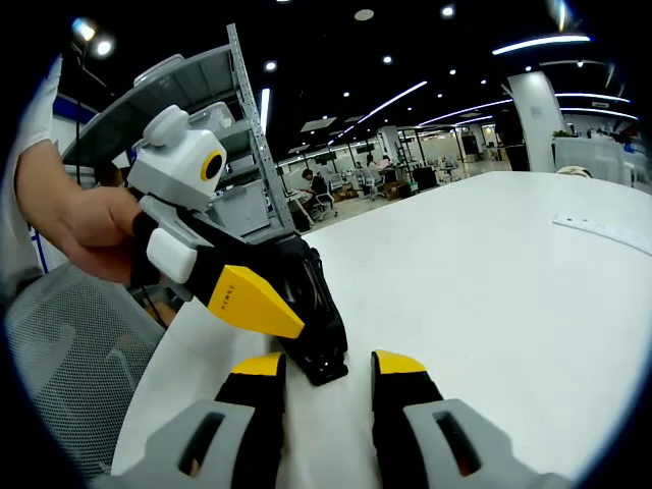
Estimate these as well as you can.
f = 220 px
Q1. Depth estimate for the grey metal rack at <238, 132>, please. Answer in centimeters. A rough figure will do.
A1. 80

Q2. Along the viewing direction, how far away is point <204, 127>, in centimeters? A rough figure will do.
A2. 85

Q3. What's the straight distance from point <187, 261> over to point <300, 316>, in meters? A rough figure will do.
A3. 0.07

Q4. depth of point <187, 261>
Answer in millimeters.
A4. 89

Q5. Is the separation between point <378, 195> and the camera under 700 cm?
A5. Yes

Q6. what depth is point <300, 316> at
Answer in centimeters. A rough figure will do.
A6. 13

